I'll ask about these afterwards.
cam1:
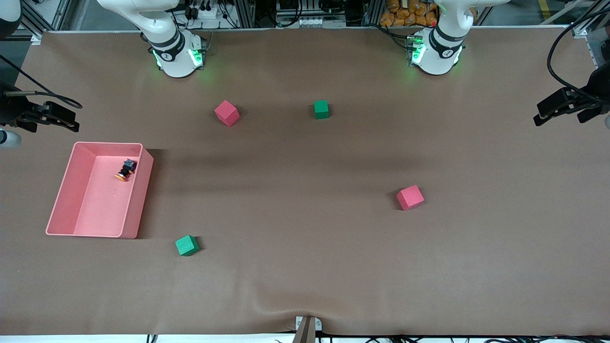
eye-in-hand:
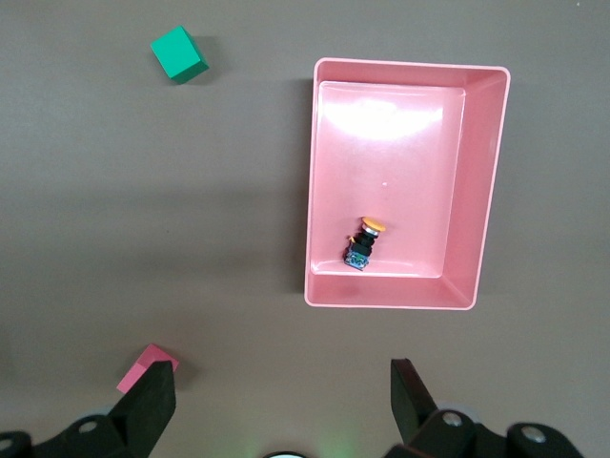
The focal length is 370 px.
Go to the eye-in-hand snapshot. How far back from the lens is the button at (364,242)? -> 57.0 cm
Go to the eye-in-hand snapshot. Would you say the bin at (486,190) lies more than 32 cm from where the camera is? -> Yes
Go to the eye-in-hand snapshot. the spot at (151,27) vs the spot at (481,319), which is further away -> The spot at (481,319)
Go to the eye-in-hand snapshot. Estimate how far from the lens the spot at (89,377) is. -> 64.7 cm
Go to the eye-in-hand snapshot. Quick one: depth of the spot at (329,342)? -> 63.8 cm
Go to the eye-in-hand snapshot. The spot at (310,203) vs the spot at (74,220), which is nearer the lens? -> The spot at (310,203)
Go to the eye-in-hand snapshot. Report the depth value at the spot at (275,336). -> 63.4 cm
